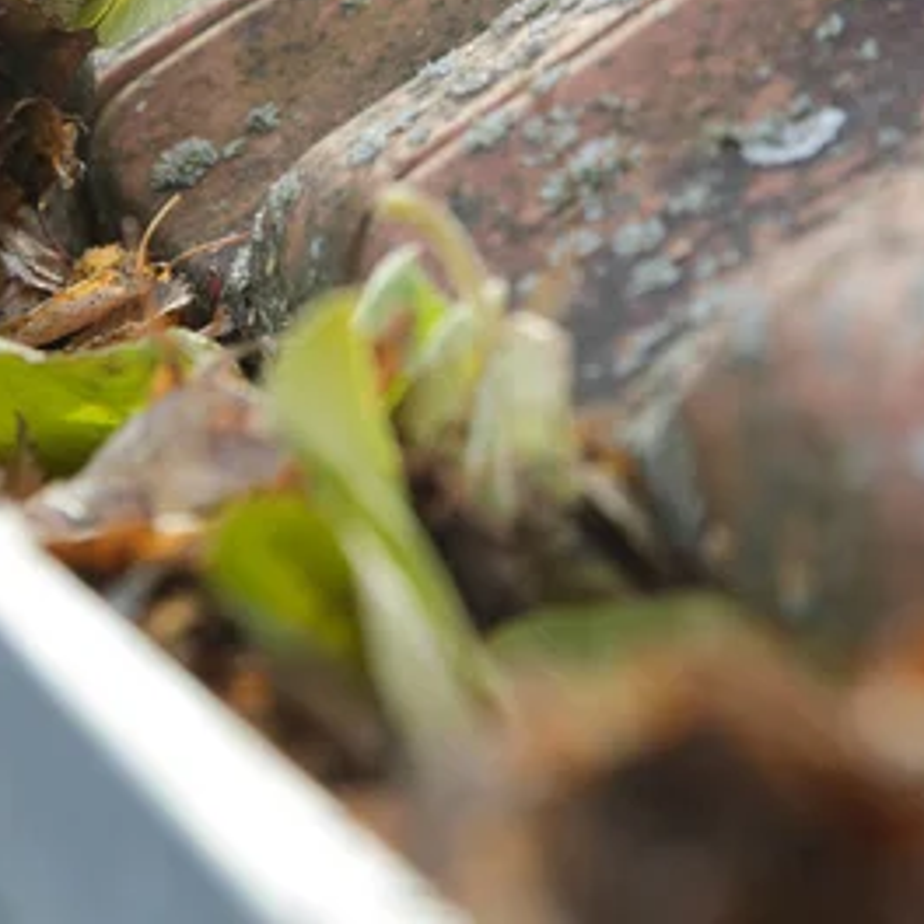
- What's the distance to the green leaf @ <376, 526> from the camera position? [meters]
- 0.548 meters from the camera.
